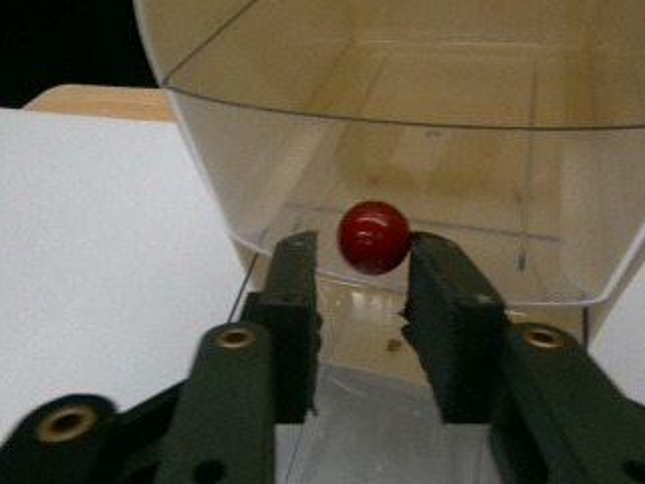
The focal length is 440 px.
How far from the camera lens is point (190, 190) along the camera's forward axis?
353mm

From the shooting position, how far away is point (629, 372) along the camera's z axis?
0.206 meters

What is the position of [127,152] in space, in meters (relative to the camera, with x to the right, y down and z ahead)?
(-0.179, -0.083, 0.405)

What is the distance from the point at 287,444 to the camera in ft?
0.683

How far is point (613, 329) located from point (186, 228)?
0.275 m

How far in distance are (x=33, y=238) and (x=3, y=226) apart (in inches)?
1.56

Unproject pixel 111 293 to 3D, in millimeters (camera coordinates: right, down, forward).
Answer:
(-139, 34, 291)

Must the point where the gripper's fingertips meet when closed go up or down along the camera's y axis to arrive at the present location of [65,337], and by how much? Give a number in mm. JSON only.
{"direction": "down", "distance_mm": 53}

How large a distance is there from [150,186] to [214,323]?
16.0 cm

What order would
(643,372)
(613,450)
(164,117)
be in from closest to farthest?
(613,450) → (643,372) → (164,117)

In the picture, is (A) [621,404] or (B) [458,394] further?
(B) [458,394]

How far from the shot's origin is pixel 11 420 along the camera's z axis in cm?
23.9

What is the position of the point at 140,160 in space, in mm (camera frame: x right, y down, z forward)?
(-163, -73, 393)

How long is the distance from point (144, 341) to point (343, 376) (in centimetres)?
12.2

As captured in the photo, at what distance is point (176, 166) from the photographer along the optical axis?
0.379 m

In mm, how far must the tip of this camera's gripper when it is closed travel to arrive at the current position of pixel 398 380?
128

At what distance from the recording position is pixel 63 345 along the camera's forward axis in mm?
267

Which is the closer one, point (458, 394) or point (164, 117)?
point (458, 394)

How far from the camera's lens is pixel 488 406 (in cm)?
7.4

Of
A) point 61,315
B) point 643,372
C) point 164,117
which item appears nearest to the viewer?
point 643,372

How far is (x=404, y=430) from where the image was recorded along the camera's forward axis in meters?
0.204

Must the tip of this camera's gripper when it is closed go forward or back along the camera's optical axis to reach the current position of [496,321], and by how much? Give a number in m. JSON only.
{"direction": "back", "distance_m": 0.041}

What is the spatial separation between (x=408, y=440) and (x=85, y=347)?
0.194 meters

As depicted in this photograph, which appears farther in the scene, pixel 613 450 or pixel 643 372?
pixel 643 372

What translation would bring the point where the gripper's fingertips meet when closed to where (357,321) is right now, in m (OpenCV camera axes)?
(0.009, 0.036, 0.120)

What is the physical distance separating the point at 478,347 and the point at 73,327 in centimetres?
27.5

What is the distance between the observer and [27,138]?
0.449 m
